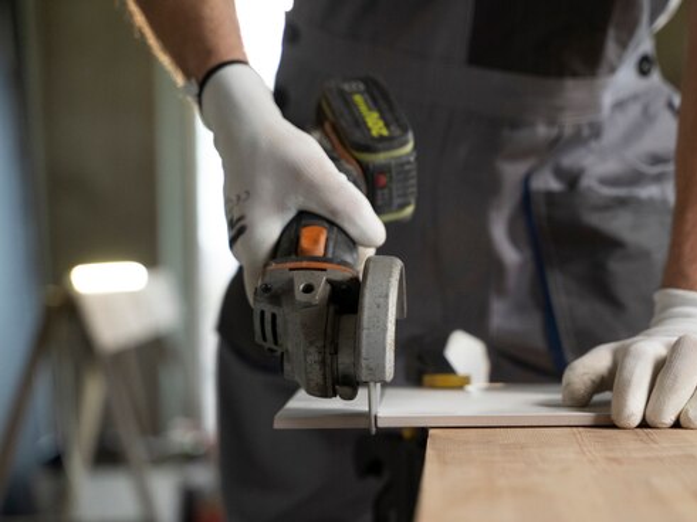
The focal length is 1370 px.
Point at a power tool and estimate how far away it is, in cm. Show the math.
Location: (327, 258)
Endpoints: (318, 395), (372, 80)
Size in the image = √((372 - 318)² + (395 - 80)²) = 320 px
True size ≈ 24.2 cm
Distance = focal length × true size / size in the image = 1370 × 24.2 / 320 = 103.6 cm
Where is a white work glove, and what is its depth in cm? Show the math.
Location: (274, 172)
Endpoints: (209, 78), (359, 260)
Size in the image = √((359 - 209)² + (260 - 78)²) = 236 px
True size ≈ 20.0 cm
Distance = focal length × true size / size in the image = 1370 × 20.0 / 236 = 116.1 cm
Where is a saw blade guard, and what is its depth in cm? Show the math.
Location: (379, 317)
Endpoints: (371, 382), (386, 257)
Size in the image = √((386 - 371)² + (382 - 257)²) = 126 px
True size ≈ 9.0 cm
Distance = focal length × true size / size in the image = 1370 × 9.0 / 126 = 97.9 cm
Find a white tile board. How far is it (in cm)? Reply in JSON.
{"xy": [453, 410], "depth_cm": 104.4}
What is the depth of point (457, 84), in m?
1.381
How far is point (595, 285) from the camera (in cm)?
141.4
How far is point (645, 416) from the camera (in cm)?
102.2
